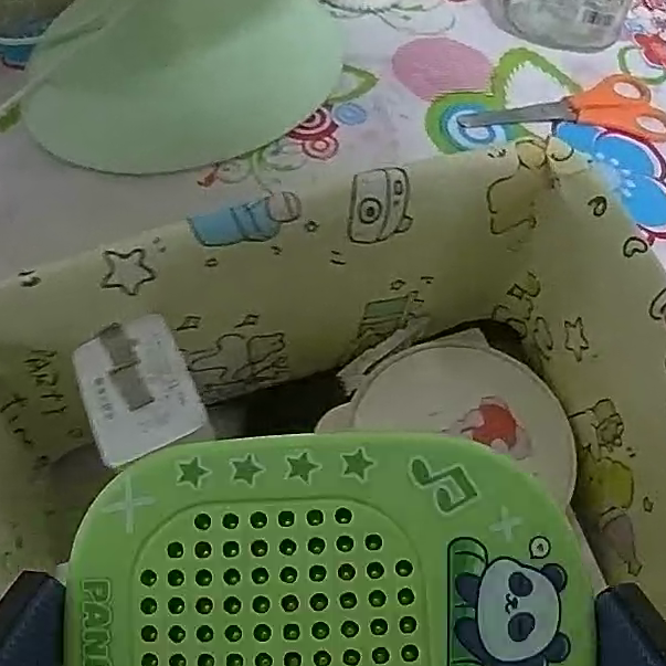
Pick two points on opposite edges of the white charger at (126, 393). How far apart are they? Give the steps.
Physical span ≈ 2.8 cm
Edge pixels: (84, 407), (189, 373)
Span in pixels = sqrt((189 - 84)^2 + (407 - 373)^2) = 110 px
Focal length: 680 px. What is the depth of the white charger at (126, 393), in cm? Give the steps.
Depth = focal length * physical span / span in pixels = 680 * 2.8 / 110 = 17.3 cm
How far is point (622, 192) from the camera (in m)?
0.299
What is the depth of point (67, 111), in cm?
29.7
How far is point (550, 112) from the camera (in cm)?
32.1
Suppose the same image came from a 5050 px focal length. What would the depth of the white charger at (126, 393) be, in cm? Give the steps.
Depth = focal length * physical span / span in pixels = 5050 * 2.8 / 110 = 128.5 cm
